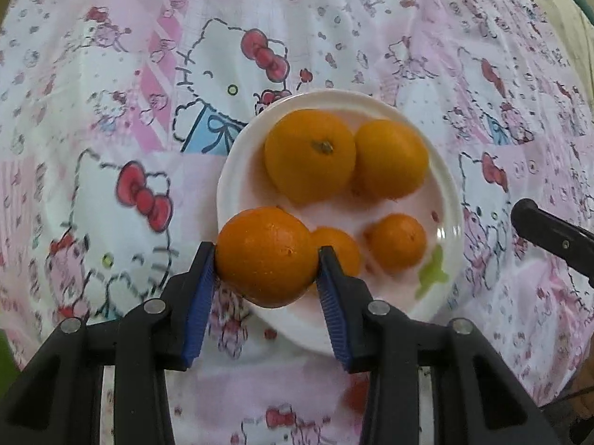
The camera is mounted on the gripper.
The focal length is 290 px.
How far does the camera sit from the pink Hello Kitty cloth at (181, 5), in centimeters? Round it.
23 cm
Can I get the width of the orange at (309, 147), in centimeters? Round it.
6 cm
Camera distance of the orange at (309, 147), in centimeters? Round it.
17 cm
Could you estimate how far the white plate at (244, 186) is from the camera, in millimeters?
190 mm
